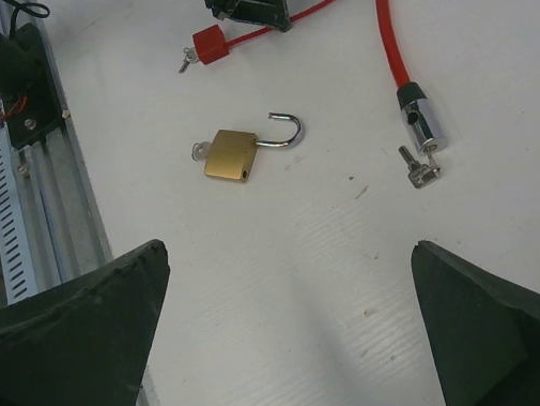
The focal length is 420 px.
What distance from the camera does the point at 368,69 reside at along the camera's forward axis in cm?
38.6

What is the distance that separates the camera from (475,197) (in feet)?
1.026

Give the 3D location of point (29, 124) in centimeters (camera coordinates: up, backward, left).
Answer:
(9.3, -50.6, 28.5)

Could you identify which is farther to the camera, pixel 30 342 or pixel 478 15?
pixel 478 15

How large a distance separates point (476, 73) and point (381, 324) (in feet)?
0.746

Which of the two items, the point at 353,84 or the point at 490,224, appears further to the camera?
the point at 353,84

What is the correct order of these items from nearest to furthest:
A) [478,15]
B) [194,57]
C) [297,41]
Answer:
[478,15] → [297,41] → [194,57]

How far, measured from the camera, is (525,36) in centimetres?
34.3

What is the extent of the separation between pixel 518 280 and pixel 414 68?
0.664ft

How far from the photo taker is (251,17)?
0.405 meters

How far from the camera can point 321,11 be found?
430 millimetres

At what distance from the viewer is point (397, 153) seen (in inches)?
13.69

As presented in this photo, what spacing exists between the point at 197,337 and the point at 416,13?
0.359 meters

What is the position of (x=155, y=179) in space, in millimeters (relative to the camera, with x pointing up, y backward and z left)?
(24, -427, 115)

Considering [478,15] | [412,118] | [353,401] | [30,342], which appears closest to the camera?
[30,342]

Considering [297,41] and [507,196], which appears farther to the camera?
[297,41]

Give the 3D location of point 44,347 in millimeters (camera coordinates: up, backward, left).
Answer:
(-27, -79, 41)

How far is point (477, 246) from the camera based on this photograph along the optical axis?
30.0 cm

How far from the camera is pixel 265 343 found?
0.331 m

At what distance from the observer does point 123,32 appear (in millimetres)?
526

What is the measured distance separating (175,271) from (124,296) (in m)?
0.274

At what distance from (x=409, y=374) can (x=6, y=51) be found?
54.6cm

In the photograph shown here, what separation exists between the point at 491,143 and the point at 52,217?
0.440 metres
